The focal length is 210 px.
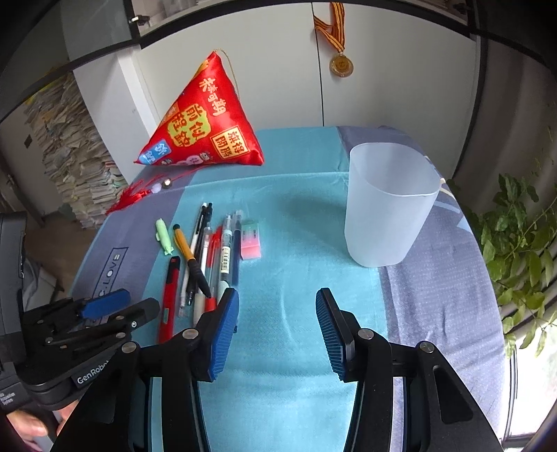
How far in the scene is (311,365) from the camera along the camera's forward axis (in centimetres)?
14.5

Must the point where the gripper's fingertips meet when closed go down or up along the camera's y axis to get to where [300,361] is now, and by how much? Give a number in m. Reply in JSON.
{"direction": "down", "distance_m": 0.061}

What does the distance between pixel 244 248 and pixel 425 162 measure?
0.188m

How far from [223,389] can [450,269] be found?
0.246 meters

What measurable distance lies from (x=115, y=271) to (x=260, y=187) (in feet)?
0.767

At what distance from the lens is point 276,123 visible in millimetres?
579

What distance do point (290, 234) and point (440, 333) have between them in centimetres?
18.4

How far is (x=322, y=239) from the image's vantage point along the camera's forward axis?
220 mm

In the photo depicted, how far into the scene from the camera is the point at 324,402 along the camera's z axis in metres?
0.123

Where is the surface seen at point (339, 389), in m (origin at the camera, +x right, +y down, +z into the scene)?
(0.047, 0.115, 0.128)

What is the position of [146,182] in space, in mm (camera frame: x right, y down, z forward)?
(-253, -108, 355)

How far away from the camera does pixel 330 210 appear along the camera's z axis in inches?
9.53

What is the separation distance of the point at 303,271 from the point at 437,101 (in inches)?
26.82

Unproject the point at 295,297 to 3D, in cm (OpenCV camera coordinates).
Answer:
(1.6, 5.3, 18.5)

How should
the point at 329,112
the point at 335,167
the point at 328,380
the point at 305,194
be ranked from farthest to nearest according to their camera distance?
the point at 329,112
the point at 335,167
the point at 305,194
the point at 328,380

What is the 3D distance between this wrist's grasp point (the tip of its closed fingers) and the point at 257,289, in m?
0.070

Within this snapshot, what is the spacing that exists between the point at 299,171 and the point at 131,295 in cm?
27.5

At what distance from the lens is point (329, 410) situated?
11.9cm

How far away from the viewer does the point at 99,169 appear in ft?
2.475

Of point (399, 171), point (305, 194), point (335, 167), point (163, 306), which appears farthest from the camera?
point (335, 167)

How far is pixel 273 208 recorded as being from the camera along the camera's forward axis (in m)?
0.256

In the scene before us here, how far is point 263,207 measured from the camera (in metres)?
0.261

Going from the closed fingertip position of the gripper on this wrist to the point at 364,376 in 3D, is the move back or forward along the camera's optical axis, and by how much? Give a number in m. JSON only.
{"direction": "back", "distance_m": 0.074}

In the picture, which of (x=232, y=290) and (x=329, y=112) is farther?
(x=329, y=112)

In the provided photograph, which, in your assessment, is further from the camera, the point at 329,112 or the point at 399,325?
the point at 329,112

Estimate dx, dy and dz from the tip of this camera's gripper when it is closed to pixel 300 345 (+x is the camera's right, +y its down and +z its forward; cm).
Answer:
(1.9, 5.1, 2.8)

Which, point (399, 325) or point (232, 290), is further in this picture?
point (399, 325)
